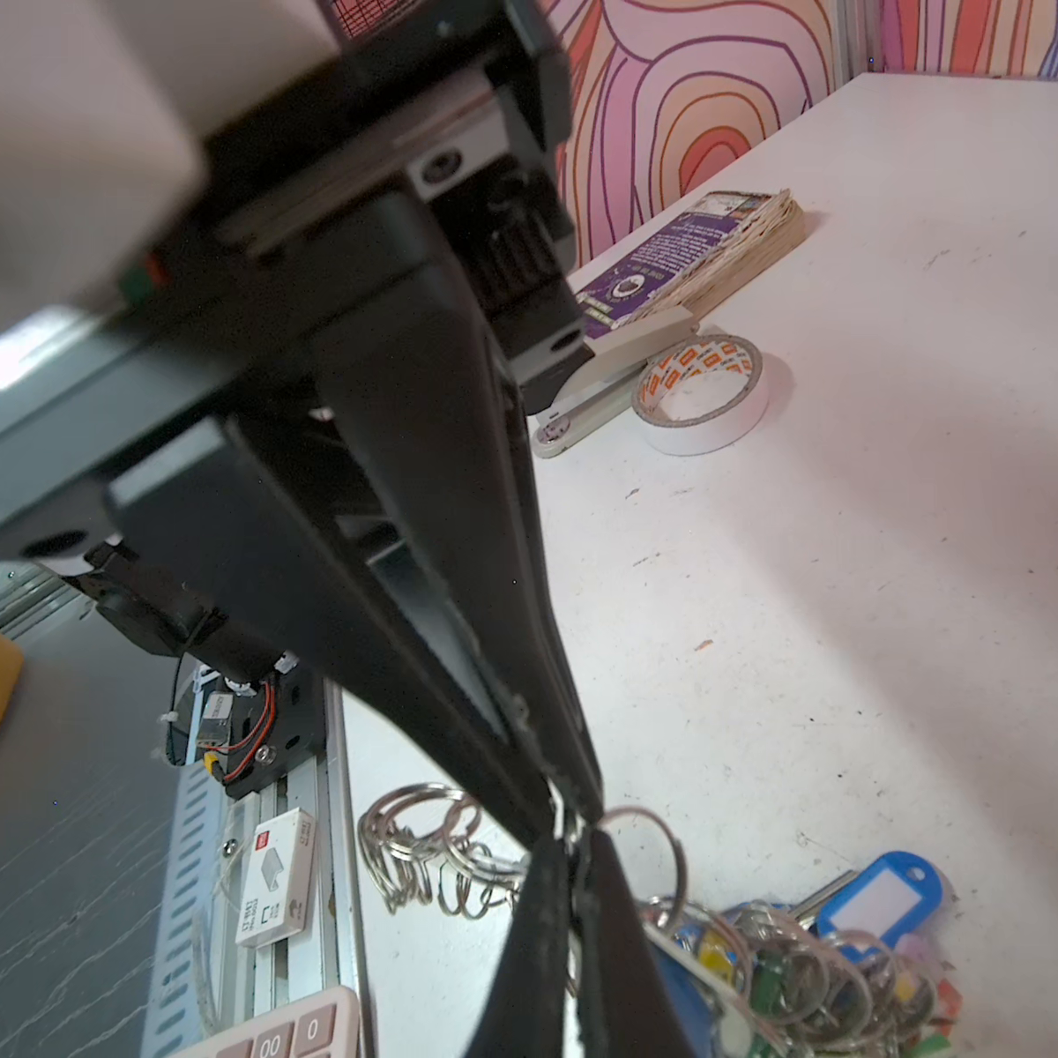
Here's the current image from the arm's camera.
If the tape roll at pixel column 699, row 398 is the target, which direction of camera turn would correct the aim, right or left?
Right.

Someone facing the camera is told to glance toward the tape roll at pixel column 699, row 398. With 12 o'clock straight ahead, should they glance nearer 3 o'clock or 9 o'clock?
9 o'clock.

